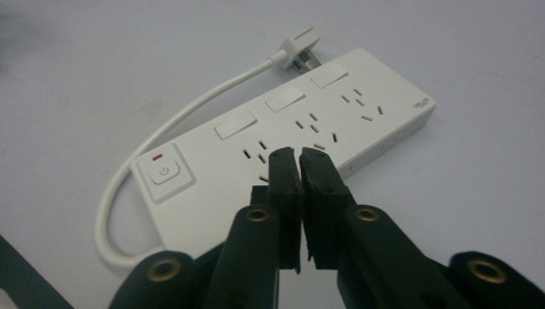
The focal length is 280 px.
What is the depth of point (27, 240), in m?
0.19
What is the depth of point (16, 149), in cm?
23.0
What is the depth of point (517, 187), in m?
0.20
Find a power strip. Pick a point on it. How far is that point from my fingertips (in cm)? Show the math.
Where the fingertips would meet: pixel (294, 170), depth ≈ 11.2 cm
Power strip: pixel (348, 108), depth ≈ 21.0 cm
Ahead = object depth - fingertip depth = 21.0 - 11.2 = 9.8 cm
Right of the fingertips ≈ 4.9 cm
Down from the fingertips ≈ -4.0 cm
Straight-line distance = sqrt(ahead^2 + right^2 + down^2) = sqrt(9.8^2 + 4.9^2 + (-4.0)^2) = 11.7 cm
